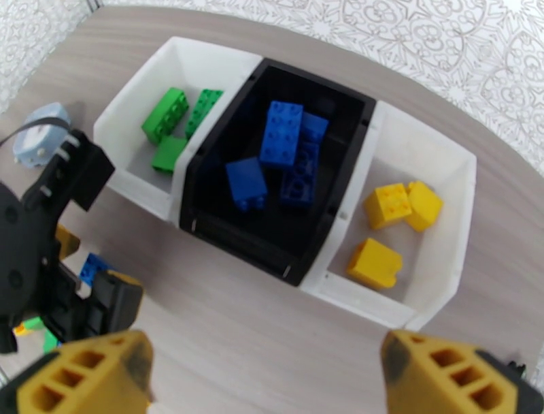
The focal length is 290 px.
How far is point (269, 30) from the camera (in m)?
0.383
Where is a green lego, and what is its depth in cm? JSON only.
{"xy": [173, 107], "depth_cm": 29.5}
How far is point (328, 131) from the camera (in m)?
0.303
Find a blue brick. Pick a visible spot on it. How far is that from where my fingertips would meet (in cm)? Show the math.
Where the fingertips would meet: at (276, 350), depth ≈ 9.0 cm
Blue brick: at (244, 173), depth ≈ 26.2 cm
Forward = object depth - fingertip depth = 26.2 - 9.0 = 17.2 cm
Right of the fingertips ≈ -2.6 cm
Down from the fingertips ≈ -8.2 cm
Straight-line distance = √(forward² + right² + down²) = √(17.2² + (-2.6)² + (-8.2)²) = 19.2 cm
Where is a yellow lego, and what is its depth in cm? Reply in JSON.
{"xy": [386, 205], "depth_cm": 24.7}
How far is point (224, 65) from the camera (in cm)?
27.8
